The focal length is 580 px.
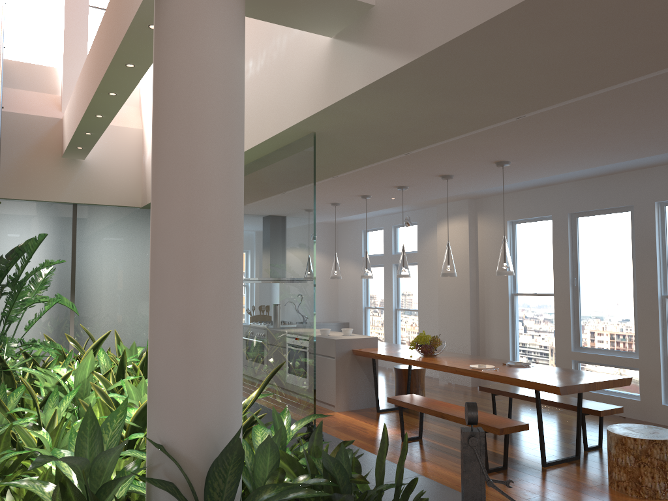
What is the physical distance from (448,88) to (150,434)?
5.75 ft

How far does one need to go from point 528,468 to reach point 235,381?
3.44 meters

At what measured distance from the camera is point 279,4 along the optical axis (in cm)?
232

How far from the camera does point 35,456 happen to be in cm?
281

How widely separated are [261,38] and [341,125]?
0.84 meters

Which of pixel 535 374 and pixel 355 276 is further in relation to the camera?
pixel 355 276

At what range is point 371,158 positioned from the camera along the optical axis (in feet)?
12.2

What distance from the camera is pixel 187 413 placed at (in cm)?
189

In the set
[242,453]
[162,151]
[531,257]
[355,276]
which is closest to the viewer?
[242,453]

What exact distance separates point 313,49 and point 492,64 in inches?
38.4

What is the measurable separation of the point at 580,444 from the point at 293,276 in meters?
3.17

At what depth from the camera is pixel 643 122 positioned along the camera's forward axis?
3827 mm

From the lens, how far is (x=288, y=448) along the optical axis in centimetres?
294

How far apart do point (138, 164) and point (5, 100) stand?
1.32 metres

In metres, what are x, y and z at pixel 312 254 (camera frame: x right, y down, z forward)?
(-0.11, 0.02, 3.04)

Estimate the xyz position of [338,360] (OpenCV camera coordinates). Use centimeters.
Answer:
(6, 127, 670)

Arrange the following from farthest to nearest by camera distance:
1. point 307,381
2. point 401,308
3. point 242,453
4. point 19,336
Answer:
point 401,308
point 19,336
point 307,381
point 242,453

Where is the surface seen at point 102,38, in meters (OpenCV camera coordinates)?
(-1.43, -1.30, 3.56)

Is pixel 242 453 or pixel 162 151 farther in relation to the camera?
pixel 162 151

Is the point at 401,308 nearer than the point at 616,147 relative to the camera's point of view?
No

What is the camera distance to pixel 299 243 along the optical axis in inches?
125

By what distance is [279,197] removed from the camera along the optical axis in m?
3.42

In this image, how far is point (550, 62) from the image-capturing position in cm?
213
